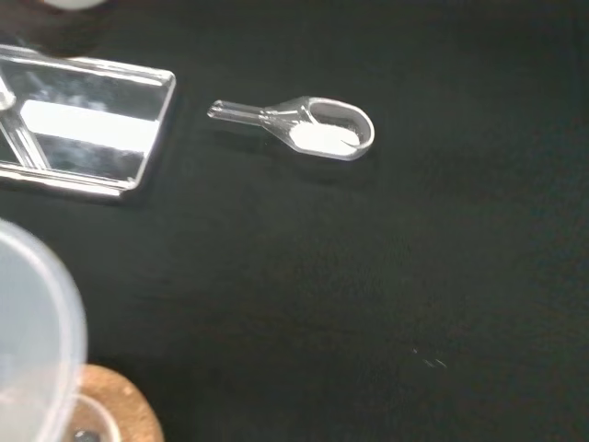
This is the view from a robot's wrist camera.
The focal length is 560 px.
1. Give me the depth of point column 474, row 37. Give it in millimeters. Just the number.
430
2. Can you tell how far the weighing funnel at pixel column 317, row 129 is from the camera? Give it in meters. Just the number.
0.365
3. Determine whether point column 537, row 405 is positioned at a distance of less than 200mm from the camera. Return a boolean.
false
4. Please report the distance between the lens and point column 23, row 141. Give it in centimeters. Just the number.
35.4
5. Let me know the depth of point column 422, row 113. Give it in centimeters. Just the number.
38.8
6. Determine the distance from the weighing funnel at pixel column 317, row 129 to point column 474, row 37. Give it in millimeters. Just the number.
159
